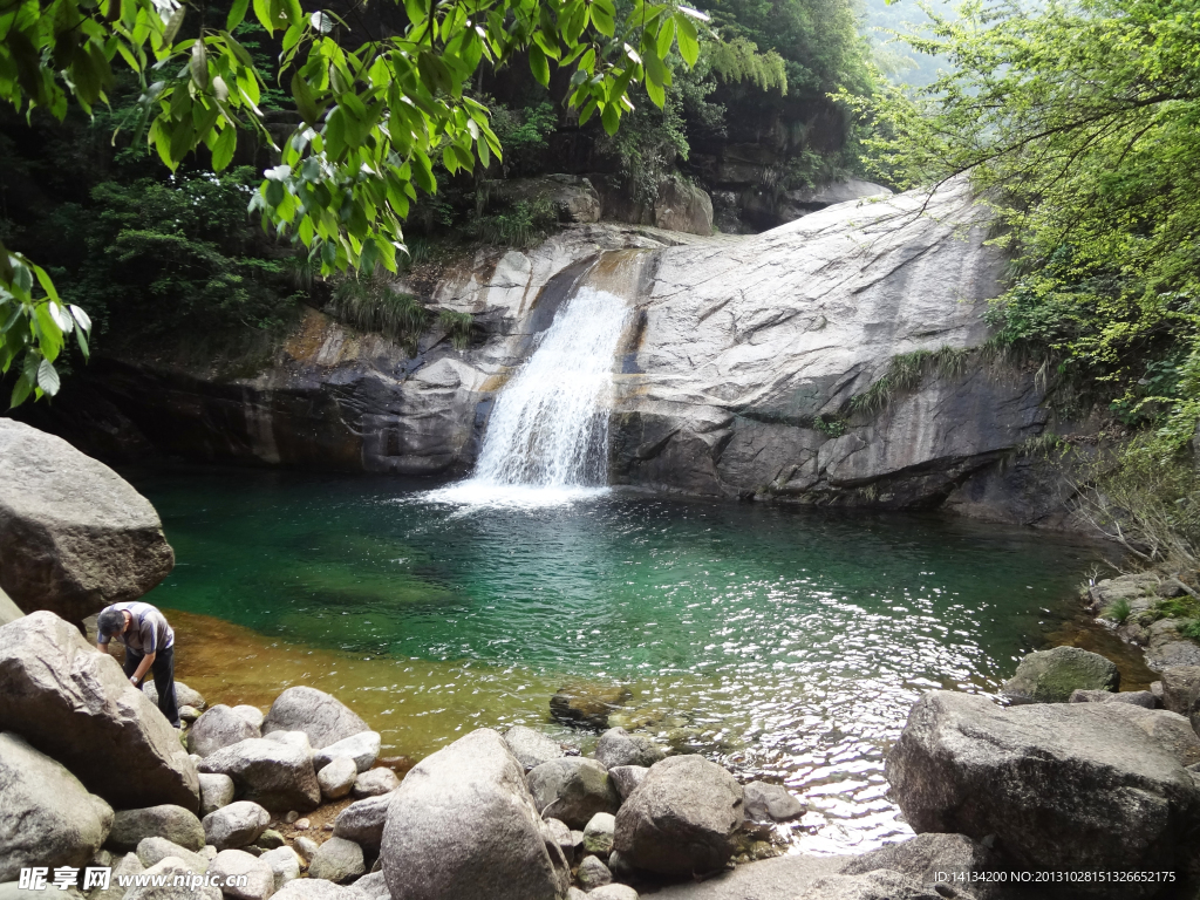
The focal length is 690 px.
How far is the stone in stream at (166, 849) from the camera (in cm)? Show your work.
Opposite edges: (135, 852), (208, 860)
Real size: about 38.2 cm
Size in the image = sqrt((208 - 135)^2 + (860 - 852)^2) = 73 px
Distance = focal length * real size / size in the image = 690 * 38.2 / 73 = 361.1 cm
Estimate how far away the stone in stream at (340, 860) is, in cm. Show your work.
Opposite edges: (308, 866), (365, 866)
Real size: about 32.3 cm
Size in the image = 365 - 308 = 57 px
Distance = focal length * real size / size in the image = 690 * 32.3 / 57 = 391.0 cm
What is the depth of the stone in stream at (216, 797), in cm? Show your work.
Opposite edges: (204, 773), (204, 816)
Real size: about 27.6 cm
Size in the image = 816 - 773 = 43 px
Distance = focal length * real size / size in the image = 690 * 27.6 / 43 = 442.9 cm
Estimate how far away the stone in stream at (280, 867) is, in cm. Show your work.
Opposite edges: (266, 851), (281, 887)
Real size: about 22.5 cm
Size in the image = sqrt((281 - 266)^2 + (887 - 851)^2) = 39 px
Distance = focal length * real size / size in the image = 690 * 22.5 / 39 = 398.1 cm
